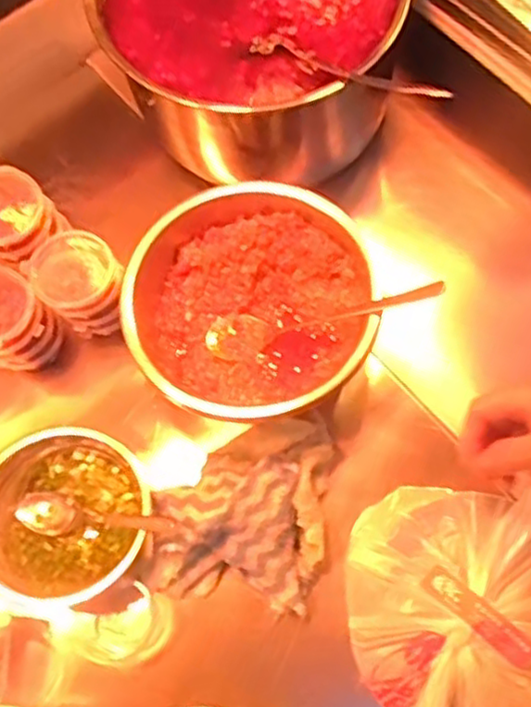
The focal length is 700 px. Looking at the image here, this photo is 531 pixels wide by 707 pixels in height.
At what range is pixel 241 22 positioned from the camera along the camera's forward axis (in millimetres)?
608

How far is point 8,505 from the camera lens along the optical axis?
606 millimetres

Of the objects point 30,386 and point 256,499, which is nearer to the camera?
point 256,499

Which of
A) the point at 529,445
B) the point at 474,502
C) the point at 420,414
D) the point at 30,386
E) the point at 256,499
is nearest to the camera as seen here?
the point at 529,445

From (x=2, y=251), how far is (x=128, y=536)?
0.245 m

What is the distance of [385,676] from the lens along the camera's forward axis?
0.435 meters

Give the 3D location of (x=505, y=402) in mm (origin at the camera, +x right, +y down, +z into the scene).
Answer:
(150, 31, 419)

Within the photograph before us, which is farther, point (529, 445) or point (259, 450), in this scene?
point (259, 450)

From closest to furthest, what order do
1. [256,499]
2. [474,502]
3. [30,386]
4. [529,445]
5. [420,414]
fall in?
1. [529,445]
2. [474,502]
3. [256,499]
4. [420,414]
5. [30,386]

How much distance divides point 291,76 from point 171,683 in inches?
18.92

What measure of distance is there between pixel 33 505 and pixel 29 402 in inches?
4.30

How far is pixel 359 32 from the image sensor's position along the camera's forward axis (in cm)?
59.4

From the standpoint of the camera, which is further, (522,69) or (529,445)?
(522,69)

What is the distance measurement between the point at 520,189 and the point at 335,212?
26.3 cm

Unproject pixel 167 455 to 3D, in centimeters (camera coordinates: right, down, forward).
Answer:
(-8.0, 9.0, 61.0)

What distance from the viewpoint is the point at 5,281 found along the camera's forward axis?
0.596 metres

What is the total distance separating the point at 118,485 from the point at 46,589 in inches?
3.60

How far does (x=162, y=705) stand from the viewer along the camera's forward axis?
0.528 metres

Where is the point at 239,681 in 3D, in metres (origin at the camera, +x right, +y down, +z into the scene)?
(-0.020, 0.258, 0.536)

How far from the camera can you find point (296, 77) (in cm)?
57.5

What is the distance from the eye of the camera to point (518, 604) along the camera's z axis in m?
0.436

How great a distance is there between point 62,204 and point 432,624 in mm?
509

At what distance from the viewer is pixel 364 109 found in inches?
28.01
